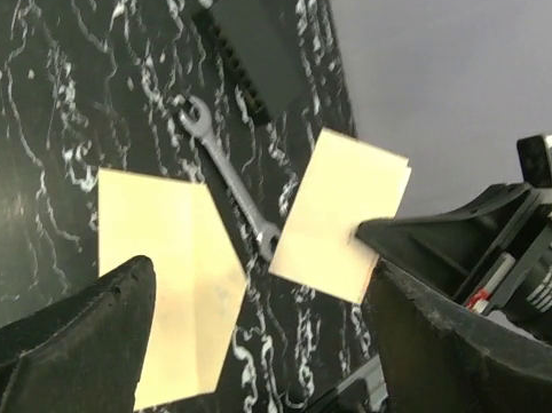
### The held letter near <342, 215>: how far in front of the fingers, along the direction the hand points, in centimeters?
Around 13.8 centimeters to go.

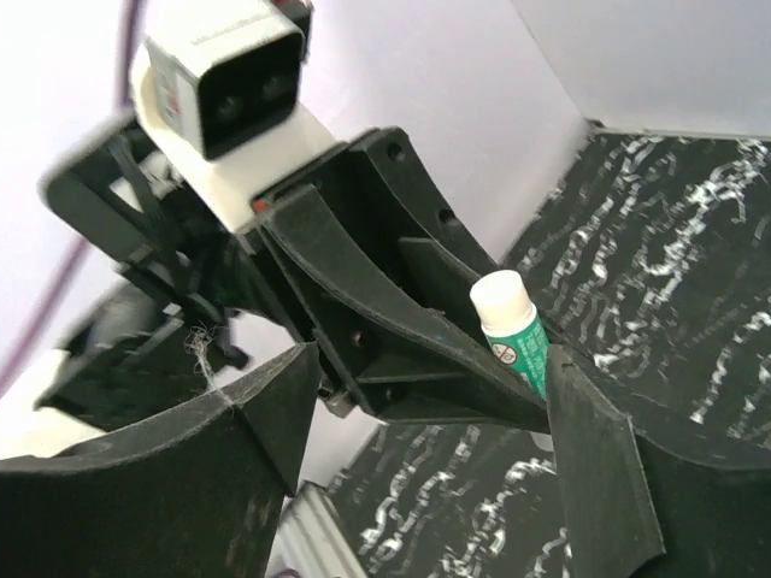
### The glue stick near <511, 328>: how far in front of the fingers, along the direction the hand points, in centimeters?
Around 1.9 centimeters to go.

